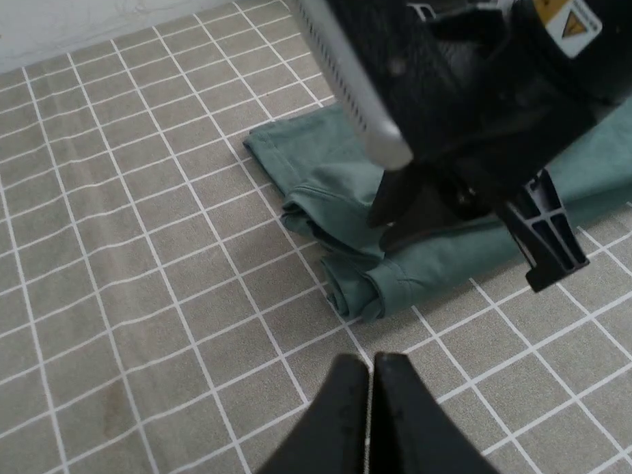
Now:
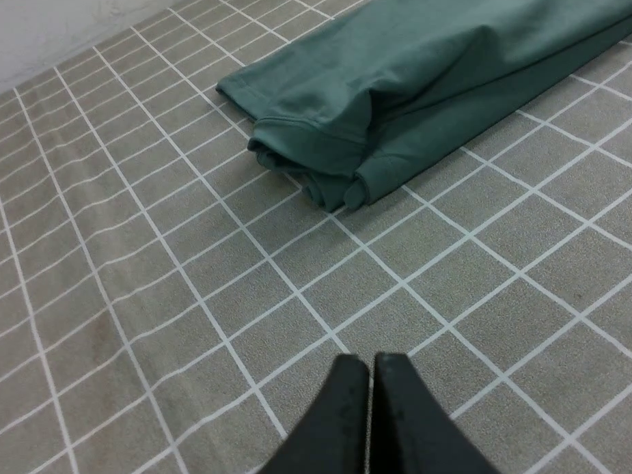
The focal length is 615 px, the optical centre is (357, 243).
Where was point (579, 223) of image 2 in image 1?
[568, 396]
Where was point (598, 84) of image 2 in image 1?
[603, 246]
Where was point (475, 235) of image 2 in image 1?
[476, 385]
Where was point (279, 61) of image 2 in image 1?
[309, 127]
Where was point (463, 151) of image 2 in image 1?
[472, 284]
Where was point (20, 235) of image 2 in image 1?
[29, 262]
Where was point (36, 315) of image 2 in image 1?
[46, 365]
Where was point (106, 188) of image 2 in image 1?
[123, 228]
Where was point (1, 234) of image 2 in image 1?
[9, 255]
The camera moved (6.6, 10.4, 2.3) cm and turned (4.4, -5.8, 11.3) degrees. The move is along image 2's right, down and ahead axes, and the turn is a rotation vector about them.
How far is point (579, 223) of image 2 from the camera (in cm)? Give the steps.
Match in image 1: (568, 396)
Lens distortion: small
Corrected for the turn = (568, 396) rotated by (-4.4, 5.8, -11.3) degrees = (678, 401)
Parallax in y = 401 - 223 = 178 px
Pixels from centre = 401 - 243 = 158 px
Depth = (focal length * move down - pixels from centre * move ahead) / parallax = (615 * 10.4 - 158 * 2.3) / 178 = (6396 - 363.4) / 178 = 6032.6 / 178 = 33.9 cm
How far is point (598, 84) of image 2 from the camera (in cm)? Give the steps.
Match in image 1: (603, 246)
Lens distortion: small
Corrected for the turn = (603, 246) rotated by (-4.4, 5.8, -11.3) degrees = (679, 237)
Parallax in y = 237 - 84 = 153 px
Pixels from centre = 237 - 243 = -6 px
Depth = (focal length * move down - pixels from centre * move ahead) / parallax = (615 * 10.4 - (-6) * 2.3) / 153 = (6396 - (-13.8)) / 153 = 6409.8 / 153 = 41.9 cm
